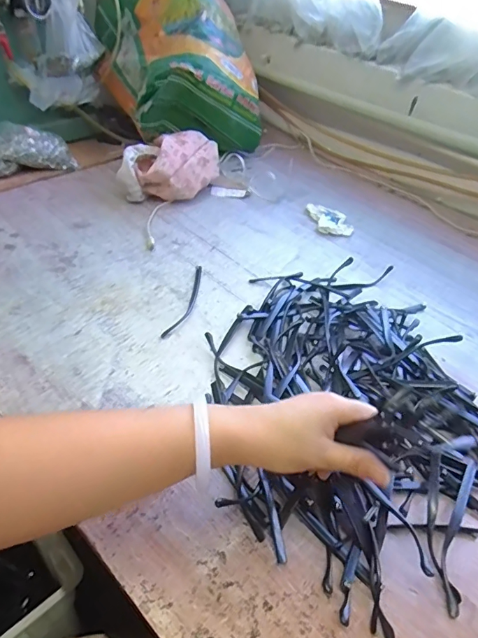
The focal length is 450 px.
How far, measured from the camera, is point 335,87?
2.945 ft

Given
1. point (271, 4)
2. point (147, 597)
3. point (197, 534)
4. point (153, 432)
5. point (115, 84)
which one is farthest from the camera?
point (271, 4)

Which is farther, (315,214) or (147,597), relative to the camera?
(315,214)

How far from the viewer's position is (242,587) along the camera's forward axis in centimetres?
34.6

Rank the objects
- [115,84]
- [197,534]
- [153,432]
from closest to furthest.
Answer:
[153,432]
[197,534]
[115,84]

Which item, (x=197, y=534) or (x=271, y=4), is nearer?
(x=197, y=534)

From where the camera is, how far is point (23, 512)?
0.895 feet

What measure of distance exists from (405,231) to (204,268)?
368mm

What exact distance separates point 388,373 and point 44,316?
1.321ft

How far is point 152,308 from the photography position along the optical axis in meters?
0.565

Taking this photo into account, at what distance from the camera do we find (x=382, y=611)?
0.342 m

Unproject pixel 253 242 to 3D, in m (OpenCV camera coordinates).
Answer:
(0.022, -0.118, 0.691)

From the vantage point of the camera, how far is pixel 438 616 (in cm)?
34.5

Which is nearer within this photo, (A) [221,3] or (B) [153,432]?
(B) [153,432]

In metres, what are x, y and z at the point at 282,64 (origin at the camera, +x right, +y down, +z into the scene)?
(0.094, -0.546, 0.961)

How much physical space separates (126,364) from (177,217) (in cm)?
31.4

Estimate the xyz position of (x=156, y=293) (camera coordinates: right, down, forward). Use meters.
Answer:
(-0.107, -0.033, 0.584)

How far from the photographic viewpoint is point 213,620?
1.080 ft

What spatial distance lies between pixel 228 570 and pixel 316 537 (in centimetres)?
7.9

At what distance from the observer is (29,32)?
69.1 cm

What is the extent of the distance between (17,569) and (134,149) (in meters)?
0.844

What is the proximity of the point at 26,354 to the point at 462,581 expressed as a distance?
46.5cm

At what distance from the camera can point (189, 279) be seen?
607 mm
